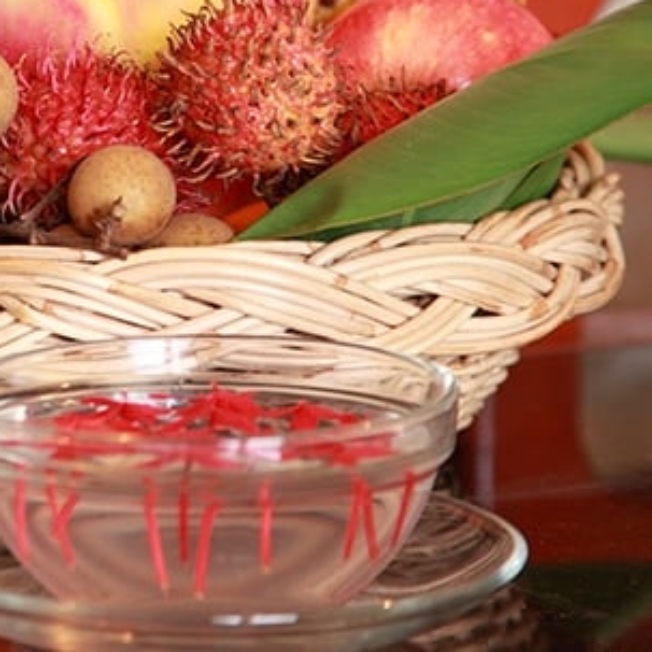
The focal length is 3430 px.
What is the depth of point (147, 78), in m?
0.890
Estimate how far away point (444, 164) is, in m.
0.840
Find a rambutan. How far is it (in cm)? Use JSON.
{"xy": [250, 91], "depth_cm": 85.7}
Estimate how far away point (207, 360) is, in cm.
80.9
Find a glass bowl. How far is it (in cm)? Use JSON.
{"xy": [203, 465], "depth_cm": 72.3}
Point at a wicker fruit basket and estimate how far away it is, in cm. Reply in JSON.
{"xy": [44, 291], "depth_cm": 81.7}
